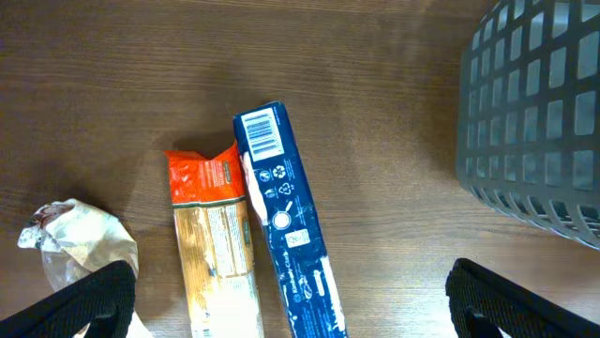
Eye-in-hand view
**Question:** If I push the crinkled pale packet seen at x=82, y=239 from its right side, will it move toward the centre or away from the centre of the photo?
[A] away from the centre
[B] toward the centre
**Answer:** [A]

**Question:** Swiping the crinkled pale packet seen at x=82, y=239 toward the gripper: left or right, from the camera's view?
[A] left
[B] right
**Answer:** [B]

